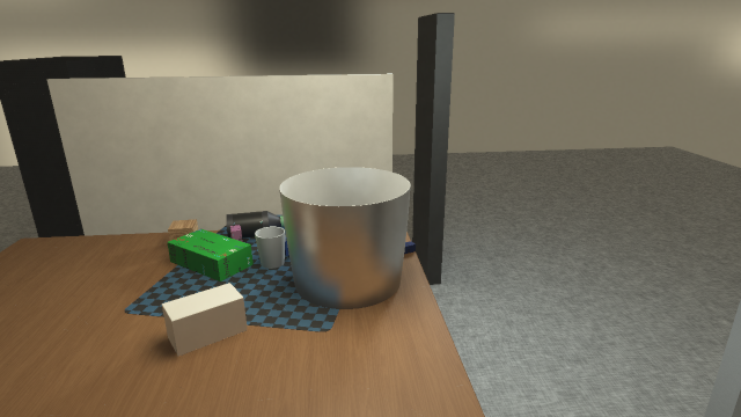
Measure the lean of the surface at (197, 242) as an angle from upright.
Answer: 90 deg
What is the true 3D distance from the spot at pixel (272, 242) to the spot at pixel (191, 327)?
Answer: 28.6 centimetres
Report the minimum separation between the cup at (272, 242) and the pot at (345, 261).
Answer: 4.1 centimetres
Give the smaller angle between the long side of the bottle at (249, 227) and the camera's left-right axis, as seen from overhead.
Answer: 14 deg
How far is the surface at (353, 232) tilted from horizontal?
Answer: 87 deg
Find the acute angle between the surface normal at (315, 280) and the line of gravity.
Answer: 84 deg
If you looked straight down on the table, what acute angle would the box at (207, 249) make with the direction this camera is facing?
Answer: 57 deg
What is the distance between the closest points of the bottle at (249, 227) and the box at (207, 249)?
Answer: 4.8 centimetres
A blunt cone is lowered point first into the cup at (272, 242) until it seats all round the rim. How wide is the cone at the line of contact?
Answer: 5.9 centimetres
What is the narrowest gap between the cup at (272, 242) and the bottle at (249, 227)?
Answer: 10.6 centimetres
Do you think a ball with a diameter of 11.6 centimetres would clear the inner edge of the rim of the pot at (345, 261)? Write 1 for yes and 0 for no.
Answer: 1
